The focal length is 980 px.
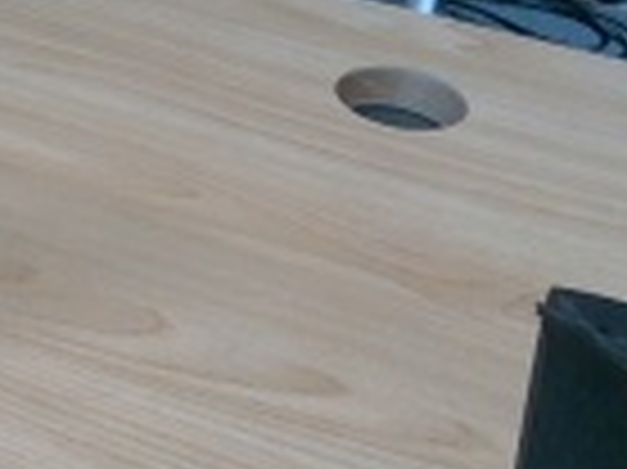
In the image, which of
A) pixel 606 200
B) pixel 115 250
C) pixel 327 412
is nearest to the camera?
pixel 327 412

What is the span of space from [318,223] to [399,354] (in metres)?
0.06

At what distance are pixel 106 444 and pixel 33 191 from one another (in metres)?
0.11

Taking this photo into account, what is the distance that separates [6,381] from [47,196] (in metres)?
0.08

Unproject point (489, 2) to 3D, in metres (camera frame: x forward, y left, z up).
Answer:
(2.043, -0.326, 0.447)

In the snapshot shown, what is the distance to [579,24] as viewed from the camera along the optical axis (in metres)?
2.02

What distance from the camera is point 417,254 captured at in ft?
1.02

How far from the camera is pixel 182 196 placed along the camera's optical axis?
0.32m

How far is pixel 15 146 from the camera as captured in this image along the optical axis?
1.062 ft

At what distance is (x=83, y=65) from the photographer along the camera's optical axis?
14.91 inches

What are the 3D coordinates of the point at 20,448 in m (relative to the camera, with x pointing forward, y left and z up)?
(0.219, 0.068, -0.050)

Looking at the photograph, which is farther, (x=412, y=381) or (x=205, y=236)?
(x=205, y=236)

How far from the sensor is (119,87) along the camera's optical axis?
36.7 cm

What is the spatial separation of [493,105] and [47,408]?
231 mm

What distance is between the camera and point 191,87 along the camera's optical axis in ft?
1.23

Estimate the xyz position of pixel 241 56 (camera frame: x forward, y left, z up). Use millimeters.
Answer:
(403, 30, 71)

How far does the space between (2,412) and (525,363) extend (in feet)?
0.46

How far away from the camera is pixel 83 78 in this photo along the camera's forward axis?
37.0 cm

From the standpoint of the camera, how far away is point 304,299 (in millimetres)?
283

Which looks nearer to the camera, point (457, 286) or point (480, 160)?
point (457, 286)

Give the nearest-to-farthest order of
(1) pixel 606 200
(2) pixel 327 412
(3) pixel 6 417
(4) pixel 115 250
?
(3) pixel 6 417, (2) pixel 327 412, (4) pixel 115 250, (1) pixel 606 200

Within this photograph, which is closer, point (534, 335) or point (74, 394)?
point (74, 394)

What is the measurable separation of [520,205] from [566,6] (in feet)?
6.01
